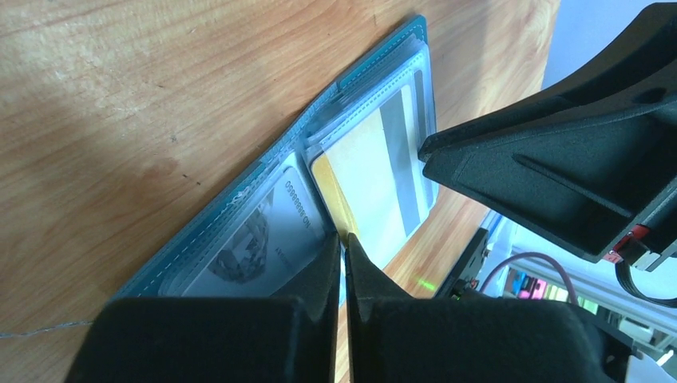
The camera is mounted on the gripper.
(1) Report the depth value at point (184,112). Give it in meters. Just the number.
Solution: 0.088
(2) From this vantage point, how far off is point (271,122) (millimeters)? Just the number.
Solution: 112
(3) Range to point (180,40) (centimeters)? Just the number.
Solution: 8.2
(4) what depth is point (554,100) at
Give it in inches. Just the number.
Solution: 5.9
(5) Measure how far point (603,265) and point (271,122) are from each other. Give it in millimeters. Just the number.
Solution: 648
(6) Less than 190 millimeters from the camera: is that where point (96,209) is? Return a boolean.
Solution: true
